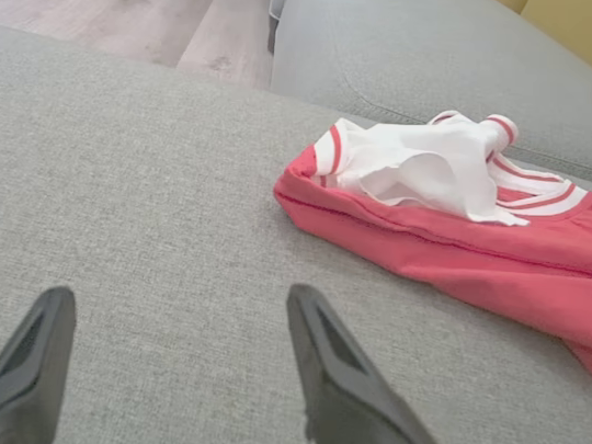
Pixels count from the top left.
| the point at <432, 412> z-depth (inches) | 8.6 |
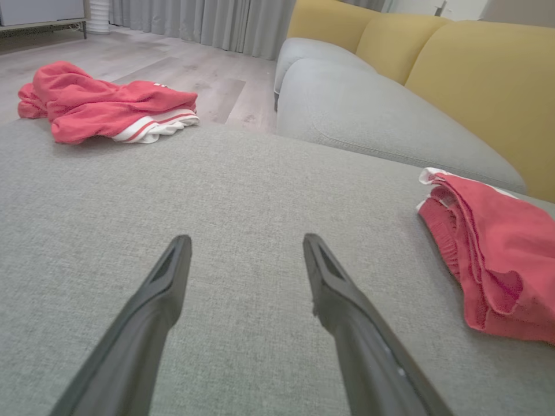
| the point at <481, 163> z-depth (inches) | 26.8 |
